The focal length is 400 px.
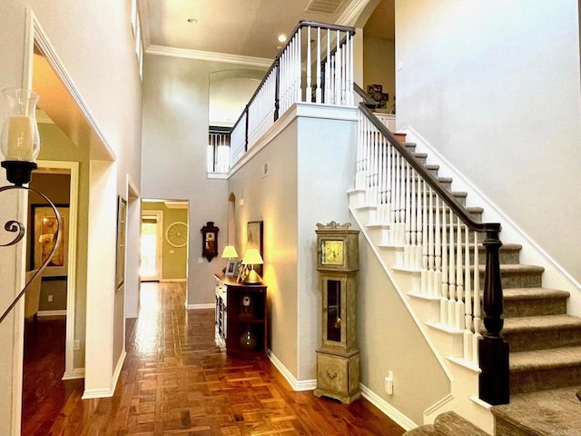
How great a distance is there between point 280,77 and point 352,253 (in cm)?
269

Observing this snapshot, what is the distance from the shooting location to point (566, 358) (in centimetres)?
263

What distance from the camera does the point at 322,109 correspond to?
4090mm

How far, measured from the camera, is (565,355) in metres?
2.68

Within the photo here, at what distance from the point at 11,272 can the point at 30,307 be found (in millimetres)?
5742

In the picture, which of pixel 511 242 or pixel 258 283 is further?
pixel 258 283

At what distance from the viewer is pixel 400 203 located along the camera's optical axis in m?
3.32

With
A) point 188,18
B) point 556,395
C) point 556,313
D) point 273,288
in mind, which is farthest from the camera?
point 188,18

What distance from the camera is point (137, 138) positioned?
725 cm

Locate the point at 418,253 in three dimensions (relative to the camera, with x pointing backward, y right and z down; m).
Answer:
(-3.06, 0.99, 0.28)

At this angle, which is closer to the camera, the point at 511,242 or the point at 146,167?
the point at 511,242

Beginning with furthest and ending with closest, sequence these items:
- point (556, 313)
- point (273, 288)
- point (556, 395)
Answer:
point (273, 288), point (556, 313), point (556, 395)

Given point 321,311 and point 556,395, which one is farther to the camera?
point 321,311

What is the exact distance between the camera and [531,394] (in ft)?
8.15

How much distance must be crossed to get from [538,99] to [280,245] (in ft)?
9.55

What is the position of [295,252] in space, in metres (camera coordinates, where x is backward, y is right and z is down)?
(-4.10, 0.05, 0.35)

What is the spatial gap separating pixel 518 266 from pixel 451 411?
147 centimetres

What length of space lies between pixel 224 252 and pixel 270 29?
447 cm

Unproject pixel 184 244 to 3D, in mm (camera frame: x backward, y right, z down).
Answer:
(-13781, -3665, 928)

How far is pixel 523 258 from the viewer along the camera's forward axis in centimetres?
355

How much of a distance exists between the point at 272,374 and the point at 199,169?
5.48m

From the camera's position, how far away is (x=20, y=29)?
5.01 feet

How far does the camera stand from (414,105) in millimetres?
5238
